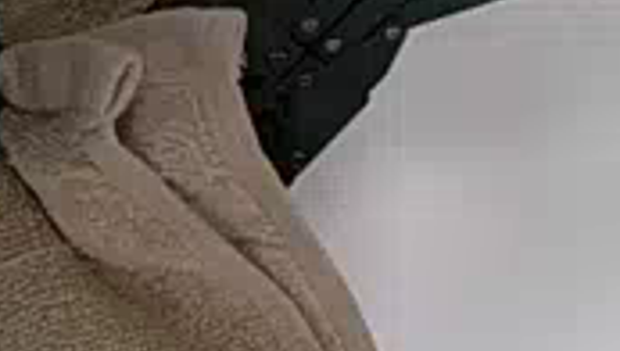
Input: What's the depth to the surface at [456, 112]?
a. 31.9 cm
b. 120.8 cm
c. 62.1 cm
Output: a
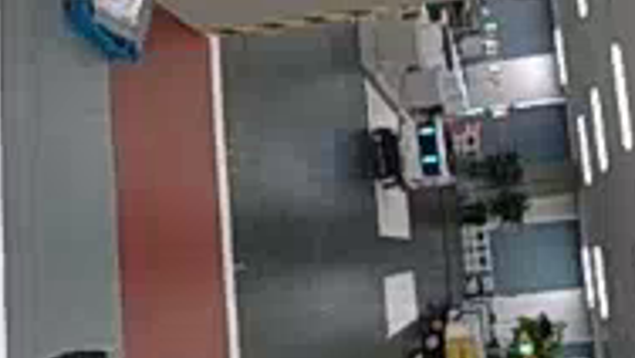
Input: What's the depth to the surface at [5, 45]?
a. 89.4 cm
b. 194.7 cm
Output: b
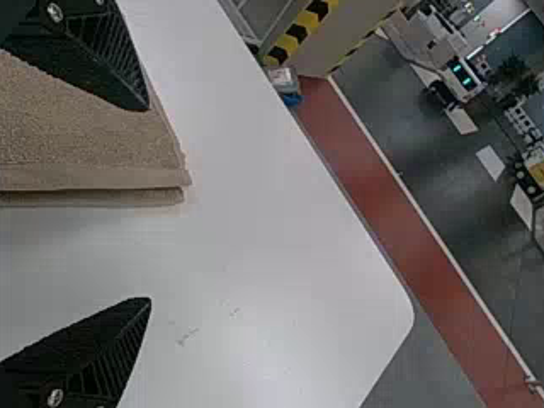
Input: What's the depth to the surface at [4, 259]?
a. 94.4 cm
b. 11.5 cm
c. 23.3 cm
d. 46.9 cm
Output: c
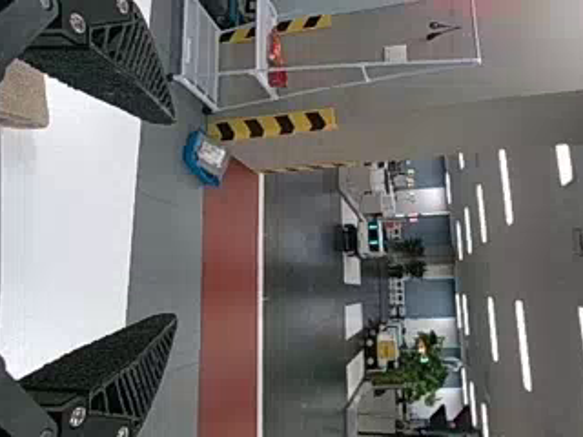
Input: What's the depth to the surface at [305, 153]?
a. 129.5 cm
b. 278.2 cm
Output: b
